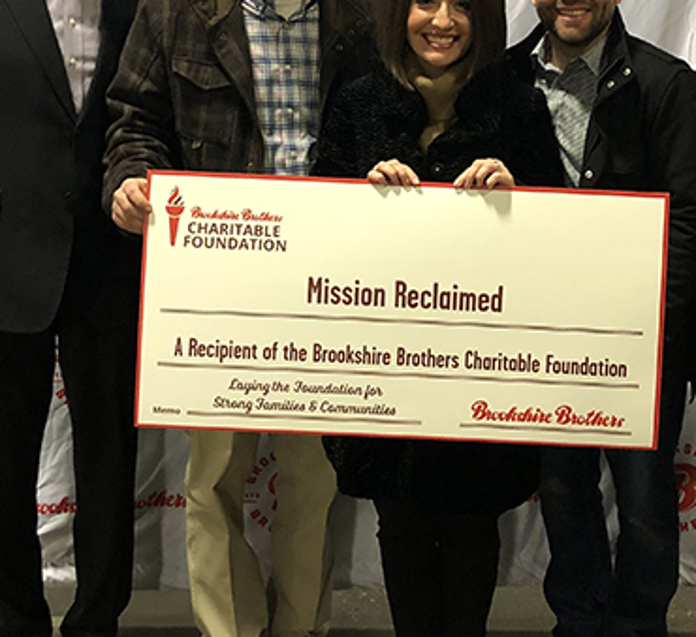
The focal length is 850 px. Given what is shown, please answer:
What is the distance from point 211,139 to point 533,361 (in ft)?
2.51

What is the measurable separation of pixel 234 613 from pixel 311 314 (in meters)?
0.83

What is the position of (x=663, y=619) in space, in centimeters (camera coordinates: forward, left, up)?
(178, -66, -63)

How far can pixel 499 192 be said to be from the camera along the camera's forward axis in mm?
1386

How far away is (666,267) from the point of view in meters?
1.40

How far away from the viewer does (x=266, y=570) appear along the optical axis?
8.29 feet

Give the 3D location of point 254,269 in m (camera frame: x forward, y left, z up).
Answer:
(1.48, 0.16, 0.09)

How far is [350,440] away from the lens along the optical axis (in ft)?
5.27

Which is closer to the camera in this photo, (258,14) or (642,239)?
(642,239)

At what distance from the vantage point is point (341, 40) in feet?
5.53

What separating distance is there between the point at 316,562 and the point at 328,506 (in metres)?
0.13

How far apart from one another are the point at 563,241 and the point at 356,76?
1.95 feet

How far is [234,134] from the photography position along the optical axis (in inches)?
66.0

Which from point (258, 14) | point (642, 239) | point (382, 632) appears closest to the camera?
point (642, 239)

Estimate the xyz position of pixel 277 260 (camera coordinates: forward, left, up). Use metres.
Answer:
(1.47, 0.12, 0.10)

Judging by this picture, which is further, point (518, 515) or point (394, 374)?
point (518, 515)

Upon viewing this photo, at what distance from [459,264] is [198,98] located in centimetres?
64

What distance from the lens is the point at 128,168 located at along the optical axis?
164 centimetres

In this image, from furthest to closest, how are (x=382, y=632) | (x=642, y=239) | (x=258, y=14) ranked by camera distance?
(x=382, y=632), (x=258, y=14), (x=642, y=239)

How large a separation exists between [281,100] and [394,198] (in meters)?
0.41

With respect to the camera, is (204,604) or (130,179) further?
(204,604)

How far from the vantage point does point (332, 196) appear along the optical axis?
1.44 meters

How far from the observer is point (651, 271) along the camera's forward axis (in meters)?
1.38
